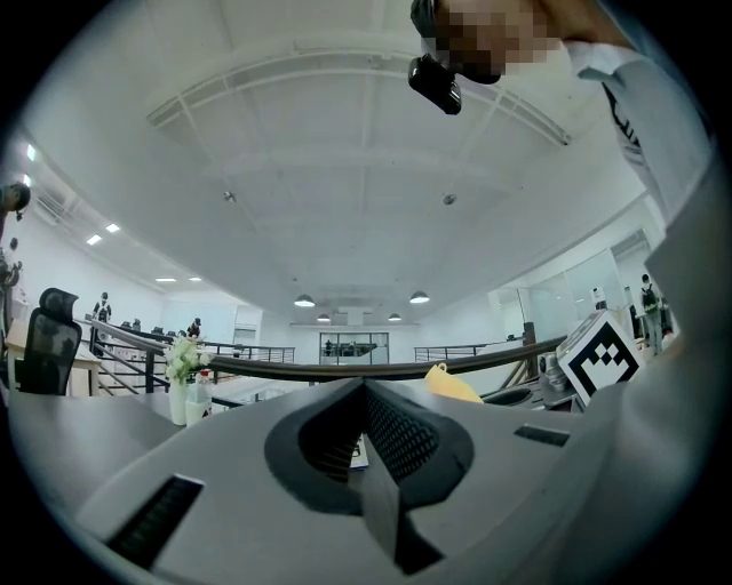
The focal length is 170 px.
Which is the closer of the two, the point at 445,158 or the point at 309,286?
the point at 445,158

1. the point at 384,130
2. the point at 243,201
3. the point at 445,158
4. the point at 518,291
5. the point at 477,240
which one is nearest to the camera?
the point at 384,130

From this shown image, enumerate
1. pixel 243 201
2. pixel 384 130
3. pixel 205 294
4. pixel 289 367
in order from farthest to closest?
1. pixel 205 294
2. pixel 243 201
3. pixel 384 130
4. pixel 289 367

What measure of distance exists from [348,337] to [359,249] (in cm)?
356.4

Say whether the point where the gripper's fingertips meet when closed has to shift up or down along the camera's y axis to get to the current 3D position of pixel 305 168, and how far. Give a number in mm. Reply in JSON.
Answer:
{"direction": "up", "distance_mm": 1911}

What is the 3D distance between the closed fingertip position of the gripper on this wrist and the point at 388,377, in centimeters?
70.8

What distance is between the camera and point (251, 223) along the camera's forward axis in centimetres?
312.1

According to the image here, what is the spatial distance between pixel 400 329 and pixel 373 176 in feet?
18.11

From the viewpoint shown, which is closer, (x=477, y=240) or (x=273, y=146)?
(x=273, y=146)

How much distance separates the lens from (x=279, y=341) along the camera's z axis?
581.1 centimetres

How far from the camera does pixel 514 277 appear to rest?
2.67 meters

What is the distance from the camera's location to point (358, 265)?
4827 mm

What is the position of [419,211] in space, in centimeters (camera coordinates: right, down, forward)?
(100.9, -153.3, 308.3)

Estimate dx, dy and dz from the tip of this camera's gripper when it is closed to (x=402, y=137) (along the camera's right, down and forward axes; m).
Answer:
(0.458, -2.090, 1.706)

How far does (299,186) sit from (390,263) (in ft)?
9.88

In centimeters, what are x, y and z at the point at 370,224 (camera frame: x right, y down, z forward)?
(6.8, -138.0, 342.1)

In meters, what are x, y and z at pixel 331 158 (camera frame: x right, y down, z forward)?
(-0.508, -1.910, 2.091)

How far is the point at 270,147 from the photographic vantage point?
1.80 metres

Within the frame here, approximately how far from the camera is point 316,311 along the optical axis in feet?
21.49

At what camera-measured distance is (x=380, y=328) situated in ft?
21.48

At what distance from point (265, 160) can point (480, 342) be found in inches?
227.74

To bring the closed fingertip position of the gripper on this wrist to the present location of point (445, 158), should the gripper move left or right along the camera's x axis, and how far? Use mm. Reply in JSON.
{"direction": "right", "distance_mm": 1147}

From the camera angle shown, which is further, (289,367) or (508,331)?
(508,331)

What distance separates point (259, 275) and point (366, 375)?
4343 mm

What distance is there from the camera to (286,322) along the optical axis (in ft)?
20.61

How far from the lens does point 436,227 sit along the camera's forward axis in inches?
135.73

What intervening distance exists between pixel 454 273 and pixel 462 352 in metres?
2.19
